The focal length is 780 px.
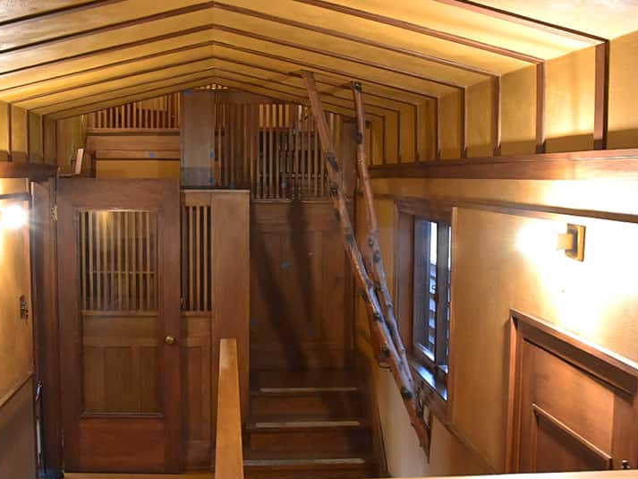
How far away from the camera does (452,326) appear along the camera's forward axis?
4648 mm

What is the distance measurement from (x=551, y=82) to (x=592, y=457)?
154 centimetres

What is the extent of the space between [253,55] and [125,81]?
3.27ft

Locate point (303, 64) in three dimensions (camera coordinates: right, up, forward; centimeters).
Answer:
(-10, 112, 504)

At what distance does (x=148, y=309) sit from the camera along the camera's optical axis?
22.0 ft

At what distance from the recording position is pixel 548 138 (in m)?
3.40

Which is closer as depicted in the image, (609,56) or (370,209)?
(609,56)

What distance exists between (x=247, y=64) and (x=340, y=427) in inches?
126

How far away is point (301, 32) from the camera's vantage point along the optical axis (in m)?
4.12

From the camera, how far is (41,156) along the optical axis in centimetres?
611

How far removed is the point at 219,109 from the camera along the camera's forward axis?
7.47m

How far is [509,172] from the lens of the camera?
12.2 feet

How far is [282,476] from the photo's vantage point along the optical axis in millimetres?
6290

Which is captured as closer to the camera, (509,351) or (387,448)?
(509,351)

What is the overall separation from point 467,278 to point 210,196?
2.94 metres

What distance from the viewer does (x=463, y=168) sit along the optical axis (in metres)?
4.42

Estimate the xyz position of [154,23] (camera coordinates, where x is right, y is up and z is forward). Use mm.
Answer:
(-830, 1085, 3891)

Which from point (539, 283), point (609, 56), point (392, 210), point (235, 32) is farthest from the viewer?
point (392, 210)

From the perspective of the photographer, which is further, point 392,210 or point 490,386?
point 392,210

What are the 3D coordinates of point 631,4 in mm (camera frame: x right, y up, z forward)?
(950, 718, 2466)

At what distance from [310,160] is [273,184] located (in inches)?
17.3

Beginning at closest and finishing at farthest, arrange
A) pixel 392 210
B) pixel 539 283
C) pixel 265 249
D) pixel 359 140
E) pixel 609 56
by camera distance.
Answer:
pixel 609 56 < pixel 539 283 < pixel 359 140 < pixel 392 210 < pixel 265 249

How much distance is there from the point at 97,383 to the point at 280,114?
10.1ft
